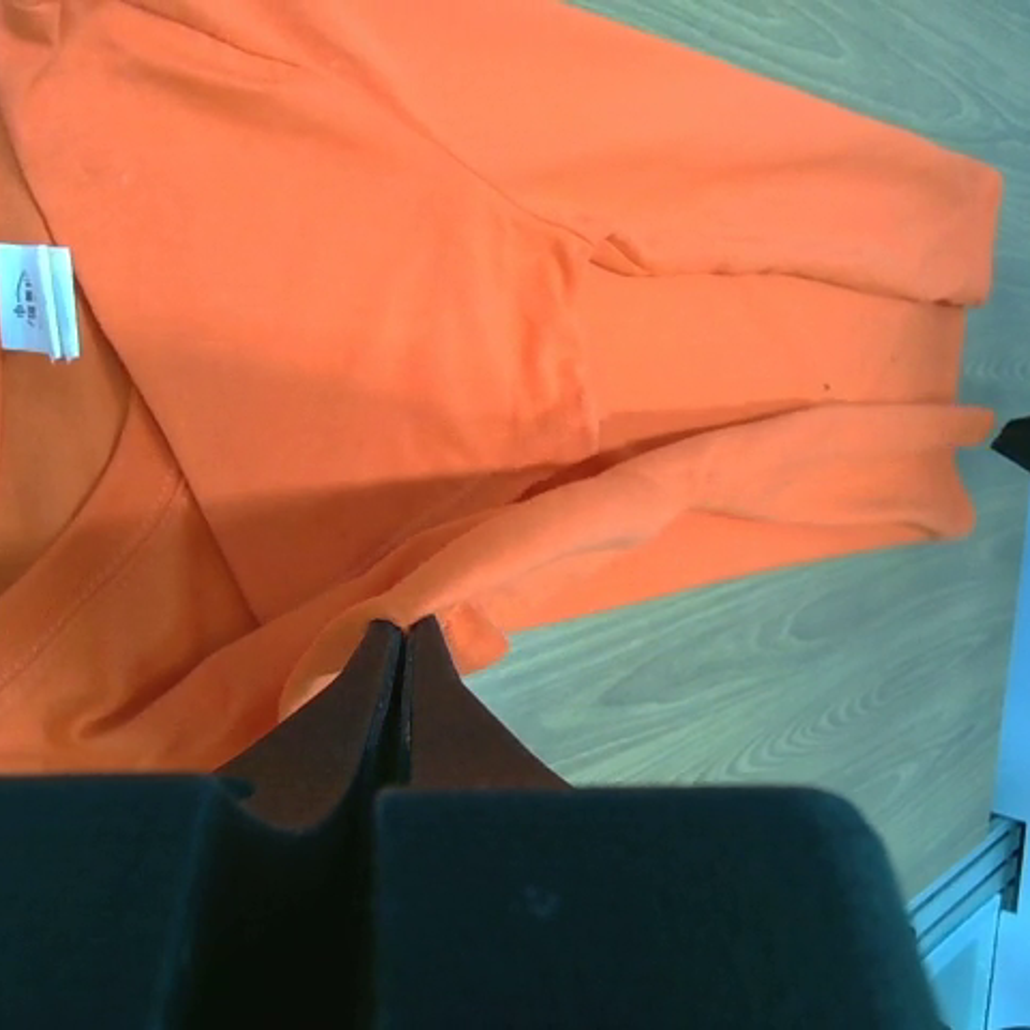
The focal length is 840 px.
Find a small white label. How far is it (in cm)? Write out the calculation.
Position in the image: (37, 312)
Edge pixels: (31, 245), (39, 352)
Apparent size = √((39 - 31)² + (352 - 245)²) = 107 px
True size ≈ 2.6 cm
Depth = focal length · true size / apparent size = 840 · 2.6 / 107 = 20.4 cm
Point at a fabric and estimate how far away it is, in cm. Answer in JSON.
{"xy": [505, 316], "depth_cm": 30.5}
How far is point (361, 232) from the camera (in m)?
0.268
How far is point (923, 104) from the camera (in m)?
0.498
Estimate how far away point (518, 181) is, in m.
0.302
